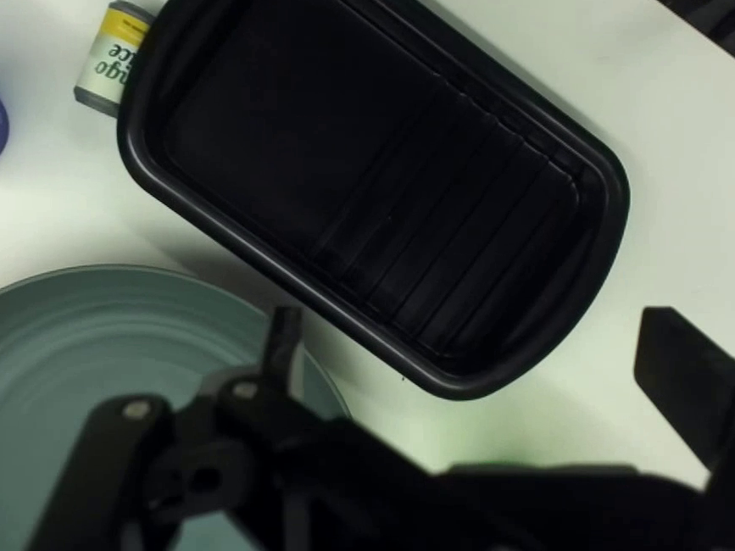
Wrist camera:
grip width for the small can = 0.8 in
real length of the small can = 2.2 in
